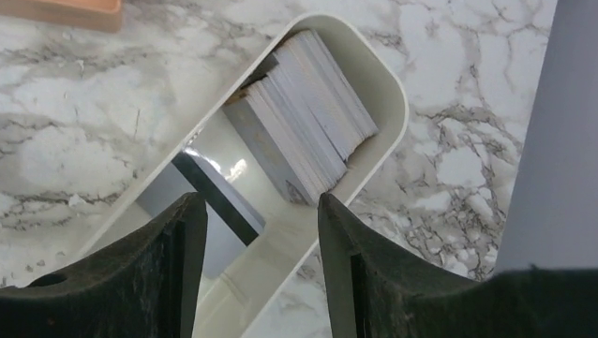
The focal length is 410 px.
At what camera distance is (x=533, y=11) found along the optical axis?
42.3 cm

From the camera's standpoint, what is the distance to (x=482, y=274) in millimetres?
403

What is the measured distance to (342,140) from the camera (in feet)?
0.90

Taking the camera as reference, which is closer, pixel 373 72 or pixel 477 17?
pixel 373 72

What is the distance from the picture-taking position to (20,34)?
0.24 m

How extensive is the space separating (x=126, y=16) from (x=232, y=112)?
3.92 inches

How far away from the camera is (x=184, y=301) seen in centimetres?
11.1

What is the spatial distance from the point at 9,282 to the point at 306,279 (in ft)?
0.68

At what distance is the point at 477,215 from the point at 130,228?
1.023ft

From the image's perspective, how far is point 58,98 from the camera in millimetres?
254

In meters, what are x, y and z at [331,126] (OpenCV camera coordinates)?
(0.021, -0.028, 0.270)

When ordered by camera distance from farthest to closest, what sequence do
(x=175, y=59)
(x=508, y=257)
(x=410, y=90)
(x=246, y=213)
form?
(x=508, y=257), (x=410, y=90), (x=246, y=213), (x=175, y=59)

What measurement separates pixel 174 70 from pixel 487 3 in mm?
310

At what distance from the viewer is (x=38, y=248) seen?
0.831 ft

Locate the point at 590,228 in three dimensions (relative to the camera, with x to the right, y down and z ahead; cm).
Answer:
(25.8, 5.3, 37.7)

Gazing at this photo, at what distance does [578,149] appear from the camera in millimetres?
406

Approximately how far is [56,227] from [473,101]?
1.203 feet

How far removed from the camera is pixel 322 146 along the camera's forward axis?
0.27 metres

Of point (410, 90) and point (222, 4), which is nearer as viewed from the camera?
point (222, 4)

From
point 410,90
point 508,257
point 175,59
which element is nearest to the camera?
point 175,59

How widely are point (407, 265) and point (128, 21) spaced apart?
0.862ft

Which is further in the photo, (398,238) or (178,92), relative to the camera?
(398,238)

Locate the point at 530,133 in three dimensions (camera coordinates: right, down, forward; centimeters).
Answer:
(24.9, -3.9, 44.9)
